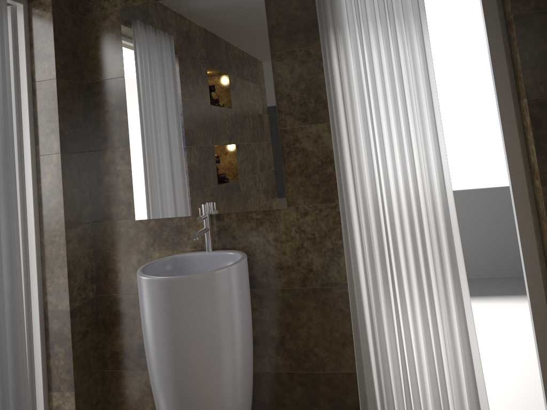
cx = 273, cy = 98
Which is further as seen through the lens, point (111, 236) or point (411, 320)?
point (111, 236)

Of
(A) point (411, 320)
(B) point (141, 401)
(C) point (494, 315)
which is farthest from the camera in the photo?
(C) point (494, 315)

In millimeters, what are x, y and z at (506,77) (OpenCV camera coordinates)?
(1016, -95, 2012)

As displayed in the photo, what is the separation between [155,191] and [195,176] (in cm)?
22

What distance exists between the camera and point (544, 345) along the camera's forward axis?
74.7 inches

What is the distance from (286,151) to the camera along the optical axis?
2119mm

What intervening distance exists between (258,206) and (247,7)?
94cm

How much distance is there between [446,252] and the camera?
1914 mm

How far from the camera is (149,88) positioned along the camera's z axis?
90.8 inches

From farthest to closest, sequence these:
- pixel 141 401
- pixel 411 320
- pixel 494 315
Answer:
1. pixel 494 315
2. pixel 141 401
3. pixel 411 320

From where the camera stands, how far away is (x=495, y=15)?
6.70ft

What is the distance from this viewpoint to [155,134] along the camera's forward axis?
7.47 ft

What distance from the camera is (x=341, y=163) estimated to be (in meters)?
2.01

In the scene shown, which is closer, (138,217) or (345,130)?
(345,130)

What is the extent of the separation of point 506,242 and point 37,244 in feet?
12.6

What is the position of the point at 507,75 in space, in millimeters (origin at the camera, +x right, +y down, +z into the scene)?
(1018, -104, 2011)

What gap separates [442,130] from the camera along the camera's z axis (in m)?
1.95

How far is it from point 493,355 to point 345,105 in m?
1.94

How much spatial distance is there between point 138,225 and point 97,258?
0.93ft

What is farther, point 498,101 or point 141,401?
point 141,401

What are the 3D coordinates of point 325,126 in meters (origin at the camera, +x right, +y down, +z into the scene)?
(0.24, 0.12, 2.09)

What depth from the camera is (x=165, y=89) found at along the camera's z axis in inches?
89.9

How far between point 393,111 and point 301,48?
1.67ft
